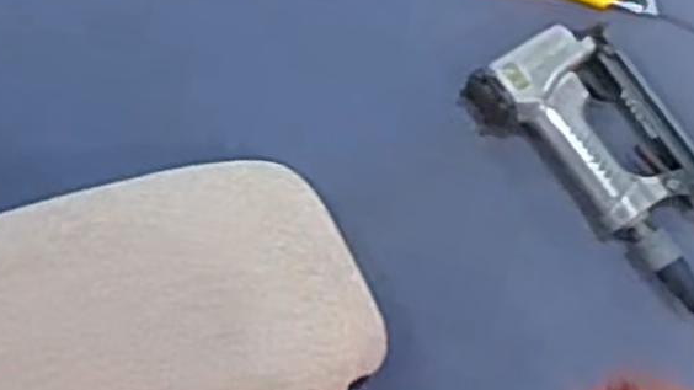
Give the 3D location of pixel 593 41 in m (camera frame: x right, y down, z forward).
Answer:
(0.204, -0.128, 0.849)

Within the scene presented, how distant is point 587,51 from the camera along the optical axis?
33.12 inches

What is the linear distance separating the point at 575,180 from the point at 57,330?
42.6cm

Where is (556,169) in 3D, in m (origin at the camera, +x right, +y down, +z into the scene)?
(0.172, -0.021, 0.835)

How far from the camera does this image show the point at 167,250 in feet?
2.33

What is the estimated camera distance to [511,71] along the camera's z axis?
81.6cm

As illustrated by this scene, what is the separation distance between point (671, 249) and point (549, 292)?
9.9 cm

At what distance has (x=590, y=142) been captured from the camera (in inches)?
32.41

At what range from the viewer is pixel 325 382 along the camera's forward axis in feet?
2.31

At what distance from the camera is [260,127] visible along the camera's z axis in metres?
0.85

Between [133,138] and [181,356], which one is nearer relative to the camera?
[181,356]

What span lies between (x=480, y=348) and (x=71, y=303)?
12.81 inches

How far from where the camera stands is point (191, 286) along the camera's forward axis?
0.70 metres

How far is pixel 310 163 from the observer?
84.4 cm

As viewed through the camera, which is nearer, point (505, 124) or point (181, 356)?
point (181, 356)

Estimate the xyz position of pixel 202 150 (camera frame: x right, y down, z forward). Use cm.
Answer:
(-12.5, -3.8, 83.8)

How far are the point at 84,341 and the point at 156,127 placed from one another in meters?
0.24

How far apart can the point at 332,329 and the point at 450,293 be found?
0.410 feet

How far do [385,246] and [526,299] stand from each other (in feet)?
0.39

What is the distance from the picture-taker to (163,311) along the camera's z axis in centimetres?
68.8

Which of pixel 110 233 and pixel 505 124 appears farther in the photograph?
pixel 505 124
